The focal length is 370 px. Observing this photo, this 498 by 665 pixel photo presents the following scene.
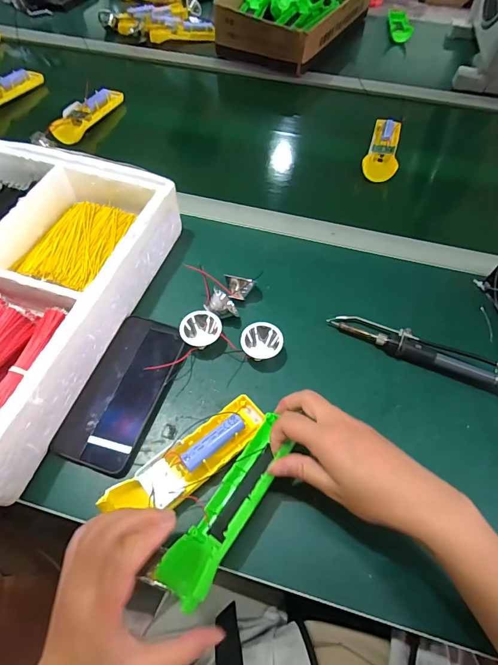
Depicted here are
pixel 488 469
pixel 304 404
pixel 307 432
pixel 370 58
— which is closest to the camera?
pixel 307 432

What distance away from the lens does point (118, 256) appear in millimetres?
393

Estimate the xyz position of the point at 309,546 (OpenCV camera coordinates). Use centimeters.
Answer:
(5.4, 19.0, 32.7)

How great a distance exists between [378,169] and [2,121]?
67.4 cm

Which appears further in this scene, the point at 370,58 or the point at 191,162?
the point at 191,162

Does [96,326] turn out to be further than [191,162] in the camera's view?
No

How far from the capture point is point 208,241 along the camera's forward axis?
50.8 centimetres

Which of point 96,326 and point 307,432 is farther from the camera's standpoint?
point 96,326

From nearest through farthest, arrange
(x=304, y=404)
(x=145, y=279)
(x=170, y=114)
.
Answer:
1. (x=304, y=404)
2. (x=145, y=279)
3. (x=170, y=114)

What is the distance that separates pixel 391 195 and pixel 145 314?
931 mm

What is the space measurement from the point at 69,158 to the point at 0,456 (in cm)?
37.5

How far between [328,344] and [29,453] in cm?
32.3

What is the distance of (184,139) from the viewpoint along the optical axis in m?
1.41

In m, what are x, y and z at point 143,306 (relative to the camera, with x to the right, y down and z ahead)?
(-0.128, -0.032, 0.448)

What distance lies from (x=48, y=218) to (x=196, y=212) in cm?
19.3

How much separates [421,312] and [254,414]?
0.25 meters

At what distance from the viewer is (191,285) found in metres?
0.46

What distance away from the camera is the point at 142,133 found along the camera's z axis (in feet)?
4.37

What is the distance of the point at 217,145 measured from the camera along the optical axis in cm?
145.3

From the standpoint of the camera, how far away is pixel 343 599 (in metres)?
0.31

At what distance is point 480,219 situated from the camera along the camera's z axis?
89.9 centimetres

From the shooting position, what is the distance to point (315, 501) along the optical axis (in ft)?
1.12

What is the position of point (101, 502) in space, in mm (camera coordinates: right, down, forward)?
(-126, 145, 313)
